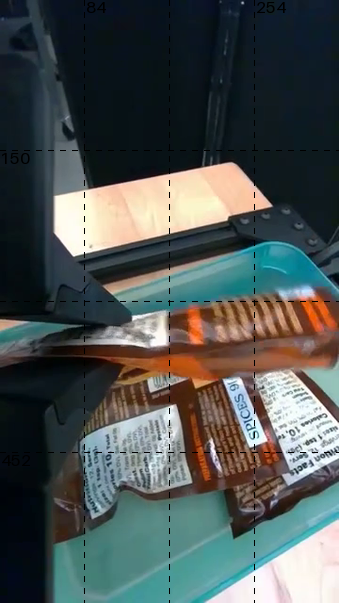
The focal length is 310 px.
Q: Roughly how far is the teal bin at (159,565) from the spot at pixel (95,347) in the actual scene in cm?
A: About 13.4cm.
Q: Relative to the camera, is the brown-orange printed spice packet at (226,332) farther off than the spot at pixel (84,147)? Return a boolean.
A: False
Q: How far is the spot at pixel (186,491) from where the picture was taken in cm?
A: About 14.1cm.
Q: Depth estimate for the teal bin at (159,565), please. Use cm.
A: About 14.7cm.
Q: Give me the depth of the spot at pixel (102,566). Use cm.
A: About 14.6cm.
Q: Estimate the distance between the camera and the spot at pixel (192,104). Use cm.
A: About 76.5cm.
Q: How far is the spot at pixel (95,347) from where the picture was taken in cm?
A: About 8.1cm.
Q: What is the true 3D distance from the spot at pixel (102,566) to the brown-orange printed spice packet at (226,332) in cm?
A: About 14.5cm.
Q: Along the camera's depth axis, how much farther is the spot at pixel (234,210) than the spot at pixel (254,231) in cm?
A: About 5.2cm.
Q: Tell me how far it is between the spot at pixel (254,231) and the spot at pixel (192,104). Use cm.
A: About 68.3cm.
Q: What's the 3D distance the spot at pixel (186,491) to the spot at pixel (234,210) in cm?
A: About 24.4cm.
